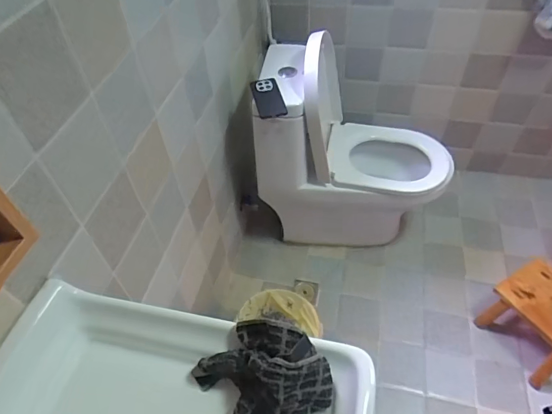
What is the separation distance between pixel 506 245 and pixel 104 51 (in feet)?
4.944

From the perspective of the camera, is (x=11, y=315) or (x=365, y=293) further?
(x=365, y=293)

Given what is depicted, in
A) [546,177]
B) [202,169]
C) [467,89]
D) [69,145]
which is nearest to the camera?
[69,145]

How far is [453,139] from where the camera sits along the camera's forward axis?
169.1 cm

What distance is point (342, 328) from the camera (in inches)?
56.75

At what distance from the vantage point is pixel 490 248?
1.551m

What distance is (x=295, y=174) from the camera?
4.272ft

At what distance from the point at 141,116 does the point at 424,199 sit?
902 mm

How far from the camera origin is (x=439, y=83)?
1.570m

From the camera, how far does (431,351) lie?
135.2cm

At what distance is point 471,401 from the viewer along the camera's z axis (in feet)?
4.137

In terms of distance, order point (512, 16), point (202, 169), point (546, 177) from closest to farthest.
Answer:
point (202, 169), point (512, 16), point (546, 177)

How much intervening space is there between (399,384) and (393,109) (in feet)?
3.353

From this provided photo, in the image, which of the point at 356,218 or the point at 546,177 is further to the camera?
the point at 546,177

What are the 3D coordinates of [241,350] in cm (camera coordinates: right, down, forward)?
(-4.6, 18.9, 53.0)

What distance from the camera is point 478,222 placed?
159.2 cm

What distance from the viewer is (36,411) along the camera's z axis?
51.6 centimetres

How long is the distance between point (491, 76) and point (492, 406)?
1134 mm

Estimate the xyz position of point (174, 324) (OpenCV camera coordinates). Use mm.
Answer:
(-142, 165, 563)

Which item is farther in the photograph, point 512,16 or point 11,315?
point 512,16

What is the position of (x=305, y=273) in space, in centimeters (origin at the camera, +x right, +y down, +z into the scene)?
(11.6, 26.2, 158.4)

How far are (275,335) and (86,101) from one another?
0.450 m

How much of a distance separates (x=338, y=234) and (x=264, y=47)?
73.9 cm
